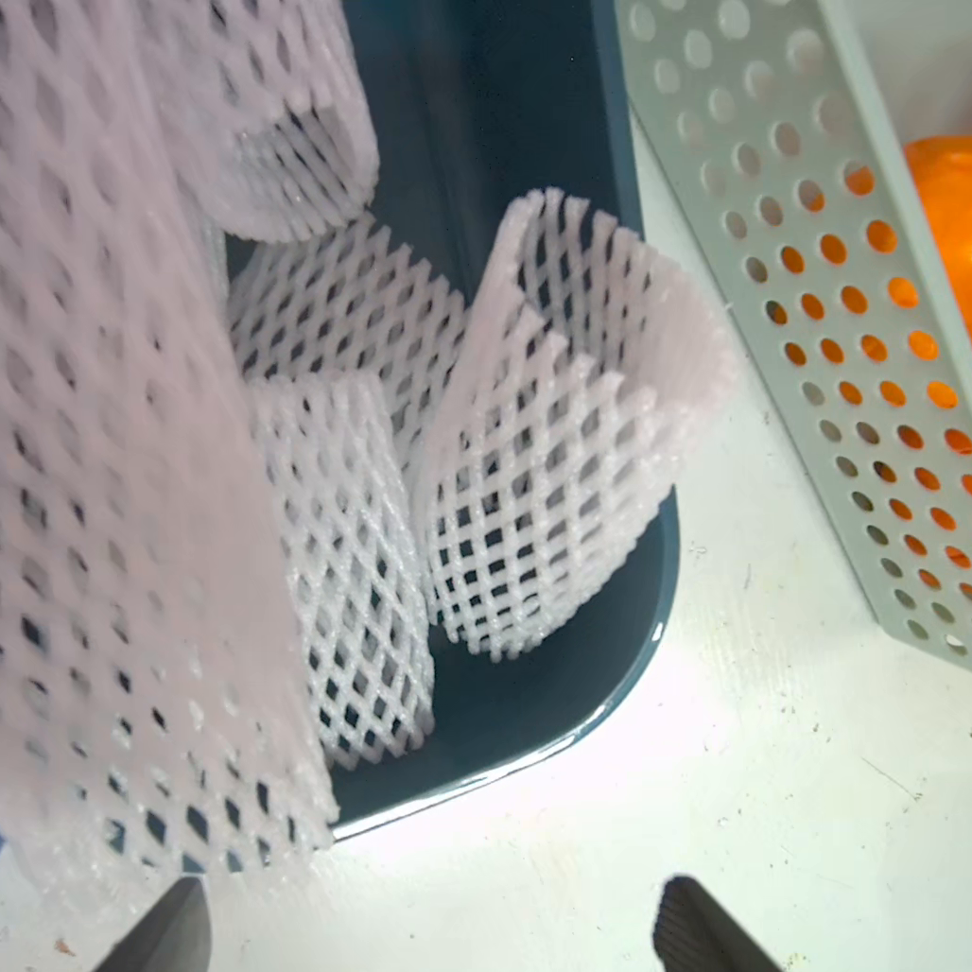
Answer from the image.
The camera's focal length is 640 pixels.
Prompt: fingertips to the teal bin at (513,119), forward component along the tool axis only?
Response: 141 mm or so.

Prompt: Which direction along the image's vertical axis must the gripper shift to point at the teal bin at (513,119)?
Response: Nudge it up.

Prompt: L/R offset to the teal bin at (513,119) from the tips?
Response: It comes to 21 mm to the right.

